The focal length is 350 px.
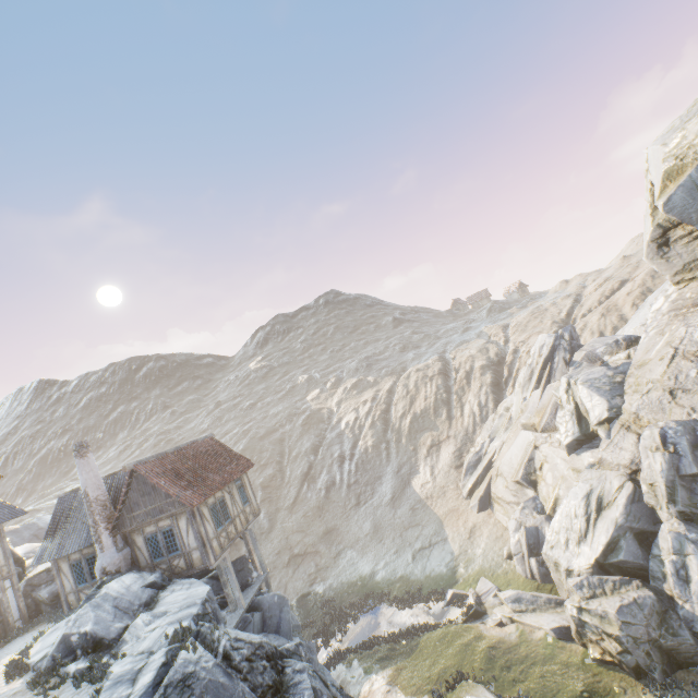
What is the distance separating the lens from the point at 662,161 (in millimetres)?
17734

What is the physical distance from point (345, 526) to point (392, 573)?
9152 mm

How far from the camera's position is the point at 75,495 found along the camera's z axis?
20.8 meters

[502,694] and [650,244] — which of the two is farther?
[650,244]

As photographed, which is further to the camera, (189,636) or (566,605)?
(566,605)

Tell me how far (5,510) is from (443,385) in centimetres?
4417

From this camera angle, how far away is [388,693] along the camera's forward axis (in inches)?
639

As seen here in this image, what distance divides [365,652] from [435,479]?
17959mm

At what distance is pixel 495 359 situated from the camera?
157ft

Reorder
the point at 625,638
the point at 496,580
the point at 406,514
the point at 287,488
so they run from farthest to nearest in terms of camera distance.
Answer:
the point at 287,488
the point at 406,514
the point at 496,580
the point at 625,638

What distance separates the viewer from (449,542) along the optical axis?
2755 cm

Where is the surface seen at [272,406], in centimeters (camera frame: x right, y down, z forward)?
(-1615, 1203, 7331)

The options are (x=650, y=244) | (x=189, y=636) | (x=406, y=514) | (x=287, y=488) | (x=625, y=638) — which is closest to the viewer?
(x=189, y=636)

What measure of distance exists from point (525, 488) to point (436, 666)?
13.2 m

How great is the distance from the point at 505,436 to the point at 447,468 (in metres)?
7.12

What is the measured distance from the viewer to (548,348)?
2991 cm

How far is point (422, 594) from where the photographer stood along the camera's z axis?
2373 cm

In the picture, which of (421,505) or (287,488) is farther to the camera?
(287,488)

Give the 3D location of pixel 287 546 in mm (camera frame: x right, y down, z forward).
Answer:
(-6285, 20188, 35594)

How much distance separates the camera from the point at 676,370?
699 inches

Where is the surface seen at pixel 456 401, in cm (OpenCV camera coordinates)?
(1369, 674, 4447)

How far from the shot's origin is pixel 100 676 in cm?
1083

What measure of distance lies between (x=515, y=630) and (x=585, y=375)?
51.4 feet
